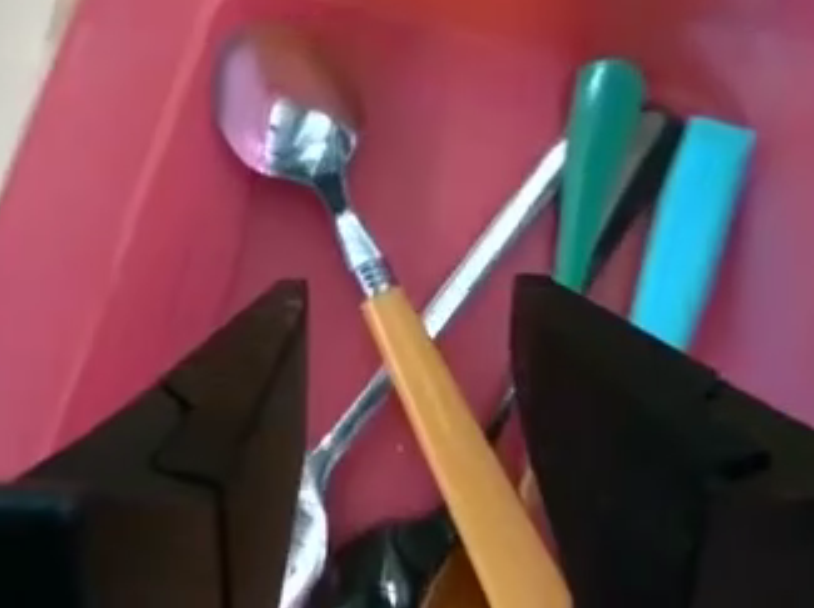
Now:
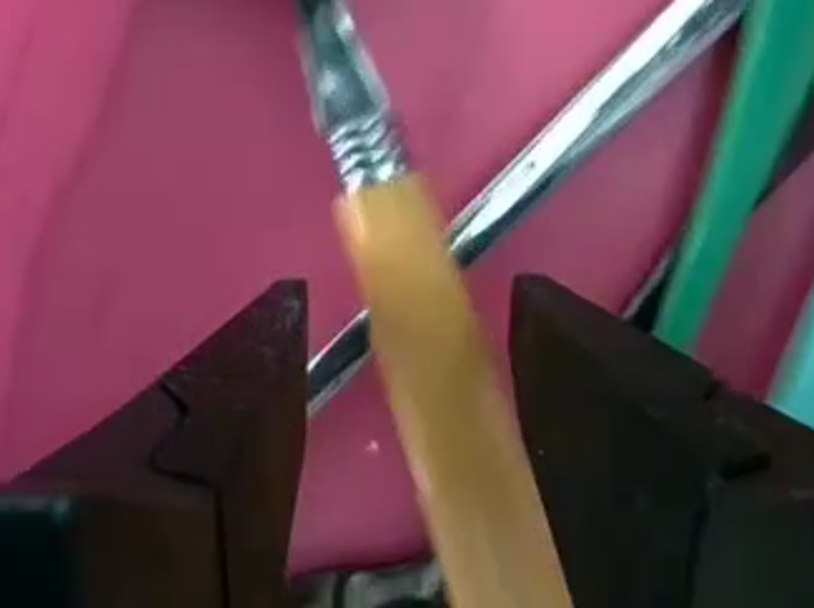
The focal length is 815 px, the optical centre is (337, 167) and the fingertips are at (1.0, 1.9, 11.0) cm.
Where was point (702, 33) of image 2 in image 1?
[539, 200]
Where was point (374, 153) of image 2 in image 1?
[378, 278]
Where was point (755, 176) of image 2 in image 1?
[583, 271]
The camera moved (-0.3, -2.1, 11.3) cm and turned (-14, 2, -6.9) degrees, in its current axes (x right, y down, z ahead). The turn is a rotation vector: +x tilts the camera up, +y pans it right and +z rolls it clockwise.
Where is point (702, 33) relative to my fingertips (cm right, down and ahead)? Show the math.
In image 1: (539, 200)
Lens distortion: small
With the camera's turn undone = (539, 200) rotated by (14, -2, 6.9) degrees = (519, 22)
Disparity in x = 519 - 702 = -183 px
Pixels from centre = 519 - 337 = 182 px
Depth = (focal length * move right - pixels from centre * move ahead) / disparity = (815 * (-0.3) - 182 * 11.3) / (-183) = (-244.5 - 2056.6) / (-183) = -2301.1 / (-183) = 12.6 cm
Right of the camera = (x - centre x) * depth / focal length = (702 - 337) * 12.6 / 815 = 5.6 cm
Down from the camera = (y - centre y) * depth / focal length = (33 - 167) * 12.6 / 815 = -2.1 cm
From the fingertips = (right, down, depth) - fingertips = (5.6, -2.1, 12.6) - (1.0, 1.9, 11.0) = (4.6, -4.0, 1.6) cm
Would closing now pinch that exact spot? no
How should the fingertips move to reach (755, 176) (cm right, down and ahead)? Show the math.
In image 1: (583, 271)
Lens distortion: small
With the camera's turn undone = (583, 271) rotated by (14, -2, 6.9) degrees = (549, 98)
Disparity in x = 549 - 755 = -206 px
Pixels from centre = 549 - 337 = 212 px
Depth = (focal length * move right - pixels from centre * move ahead) / disparity = (815 * (-0.3) - 212 * 11.3) / (-206) = (-244.5 - 2395.6) / (-206) = -2640.1 / (-206) = 12.8 cm
Right of the camera = (x - centre x) * depth / focal length = (755 - 337) * 12.8 / 815 = 6.6 cm
Down from the camera = (y - centre y) * depth / focal length = (176 - 167) * 12.8 / 815 = 0.1 cm
From the fingertips = (right, down, depth) - fingertips = (6.6, 0.1, 12.8) - (1.0, 1.9, 11.0) = (5.6, -1.8, 1.8) cm
Would closing now pinch that exact spot? no
